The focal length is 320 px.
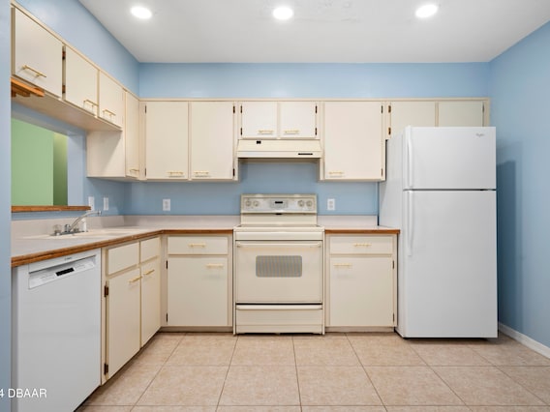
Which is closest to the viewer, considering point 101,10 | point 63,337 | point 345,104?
point 63,337

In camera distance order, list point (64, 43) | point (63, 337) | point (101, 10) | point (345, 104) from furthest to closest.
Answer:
point (345, 104) → point (101, 10) → point (64, 43) → point (63, 337)

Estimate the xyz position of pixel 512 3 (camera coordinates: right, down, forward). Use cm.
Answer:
(167, -143, 224)

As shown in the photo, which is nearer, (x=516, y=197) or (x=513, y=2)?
(x=513, y=2)

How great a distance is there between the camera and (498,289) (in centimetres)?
295

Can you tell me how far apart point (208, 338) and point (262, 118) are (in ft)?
6.79

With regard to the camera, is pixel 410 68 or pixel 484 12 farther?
pixel 410 68

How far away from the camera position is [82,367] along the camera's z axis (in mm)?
1660

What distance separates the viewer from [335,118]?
310 centimetres

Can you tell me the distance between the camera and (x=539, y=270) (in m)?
2.48

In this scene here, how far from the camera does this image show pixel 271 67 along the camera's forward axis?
324cm

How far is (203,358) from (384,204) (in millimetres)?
2124

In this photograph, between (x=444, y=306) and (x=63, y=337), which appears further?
(x=444, y=306)

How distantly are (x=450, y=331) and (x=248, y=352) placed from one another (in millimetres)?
1646

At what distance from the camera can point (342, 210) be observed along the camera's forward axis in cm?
337

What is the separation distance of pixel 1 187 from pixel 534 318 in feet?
11.4

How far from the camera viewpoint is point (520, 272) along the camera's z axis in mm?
2683

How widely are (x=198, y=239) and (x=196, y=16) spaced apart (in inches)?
70.3

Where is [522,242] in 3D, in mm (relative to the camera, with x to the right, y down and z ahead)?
(2068, 303, 2658)

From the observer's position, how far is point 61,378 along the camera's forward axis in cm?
149

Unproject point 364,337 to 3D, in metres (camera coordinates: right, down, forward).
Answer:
(0.78, 1.13, 2.77)

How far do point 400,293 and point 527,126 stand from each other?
1738mm

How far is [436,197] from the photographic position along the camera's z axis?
8.51 feet
